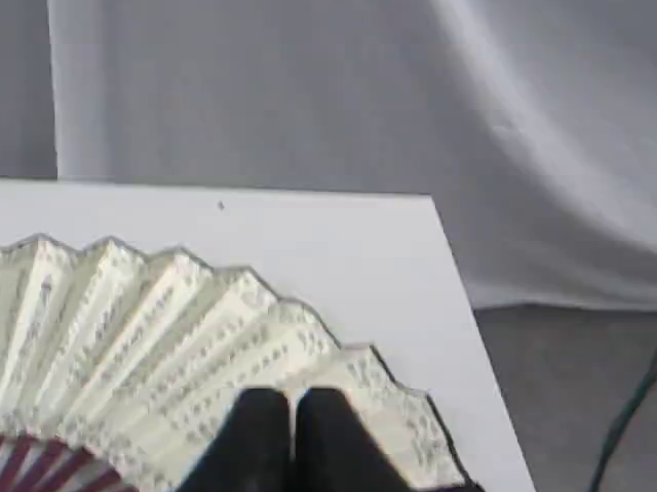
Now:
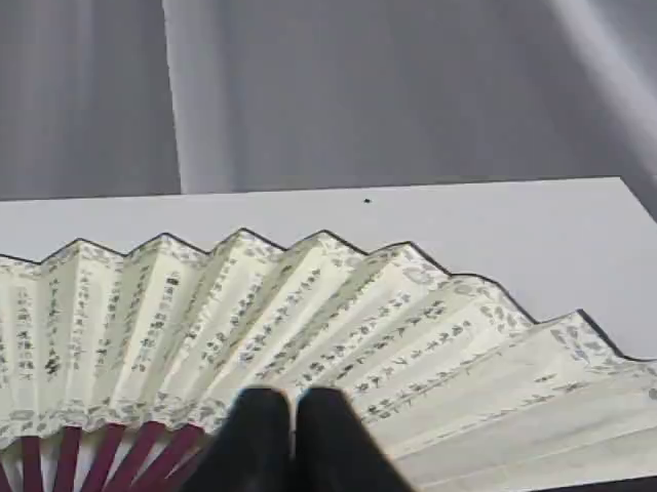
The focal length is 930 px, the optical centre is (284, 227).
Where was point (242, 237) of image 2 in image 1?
[110, 246]
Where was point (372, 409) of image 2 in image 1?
[202, 429]
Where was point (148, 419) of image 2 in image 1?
[23, 430]
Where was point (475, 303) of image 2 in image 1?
[294, 329]
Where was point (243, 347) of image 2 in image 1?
[104, 365]
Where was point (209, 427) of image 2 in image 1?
[73, 441]
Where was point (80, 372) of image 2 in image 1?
out of view
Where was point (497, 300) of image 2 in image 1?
[312, 327]
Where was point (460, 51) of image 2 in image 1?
out of view
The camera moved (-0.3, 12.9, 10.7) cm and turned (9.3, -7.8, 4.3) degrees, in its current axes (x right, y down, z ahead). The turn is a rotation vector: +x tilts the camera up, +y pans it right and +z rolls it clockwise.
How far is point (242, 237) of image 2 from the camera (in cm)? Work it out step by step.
Match in image 1: (110, 246)
Lens distortion: small
Without the rotation = (110, 246) rotated by (-9.3, 7.8, -4.3) degrees = (244, 406)
Shift in y = 406 - 237 = 169 px
Pixels from centre = 406 - 227 = 179 px
Depth = (focal length * move down - pixels from centre * move ahead) / shift = (930 * 12.9 - 179 * 10.7) / 169 = (11997 - 1915.3) / 169 = 10081.7 / 169 = 59.7 cm
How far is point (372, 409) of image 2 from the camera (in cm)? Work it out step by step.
Match in image 1: (202, 429)
Lens distortion: small
Without the rotation = (202, 429) rotated by (-9.3, 7.8, -4.3) degrees = (350, 595)
Shift in y = 595 - 409 = 186 px
Pixels from centre = 595 - 227 = 368 px
Depth = (focal length * move down - pixels from centre * move ahead) / shift = (930 * 12.9 - 368 * 10.7) / 186 = (11997 - 3937.6) / 186 = 8059.4 / 186 = 43.3 cm
